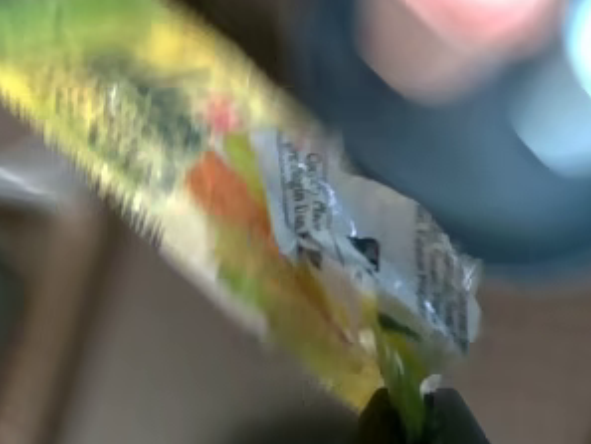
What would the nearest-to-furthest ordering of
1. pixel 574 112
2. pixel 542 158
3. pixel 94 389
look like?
1. pixel 574 112
2. pixel 94 389
3. pixel 542 158

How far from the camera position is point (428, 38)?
0.824 ft

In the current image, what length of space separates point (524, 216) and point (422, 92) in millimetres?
81

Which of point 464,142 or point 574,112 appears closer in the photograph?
point 574,112

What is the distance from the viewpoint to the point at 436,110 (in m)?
0.32

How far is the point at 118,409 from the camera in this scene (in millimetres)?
286

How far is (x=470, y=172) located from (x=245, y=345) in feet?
0.45

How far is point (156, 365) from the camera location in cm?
29.1

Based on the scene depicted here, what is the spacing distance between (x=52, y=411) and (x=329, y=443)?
114mm

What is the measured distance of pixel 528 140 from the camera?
1.045ft

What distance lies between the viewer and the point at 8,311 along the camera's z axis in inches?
11.33

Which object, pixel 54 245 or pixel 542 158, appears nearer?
pixel 54 245

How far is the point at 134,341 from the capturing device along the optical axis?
29.1cm

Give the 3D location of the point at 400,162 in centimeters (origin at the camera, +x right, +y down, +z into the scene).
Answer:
(5.3, -3.0, 31.6)

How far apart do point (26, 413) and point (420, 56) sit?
0.22m

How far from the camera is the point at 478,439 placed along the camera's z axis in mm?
74

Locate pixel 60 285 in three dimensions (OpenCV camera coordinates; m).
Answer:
(-0.095, 0.026, 0.291)

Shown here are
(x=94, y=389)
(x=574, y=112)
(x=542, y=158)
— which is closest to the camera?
(x=574, y=112)

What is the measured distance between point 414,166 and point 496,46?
87mm

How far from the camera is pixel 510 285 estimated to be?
31.5cm

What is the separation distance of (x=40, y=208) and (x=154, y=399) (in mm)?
94

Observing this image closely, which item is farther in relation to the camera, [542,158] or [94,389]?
[542,158]

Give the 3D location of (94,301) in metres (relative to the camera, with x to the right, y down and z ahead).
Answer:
(-0.082, 0.033, 0.292)
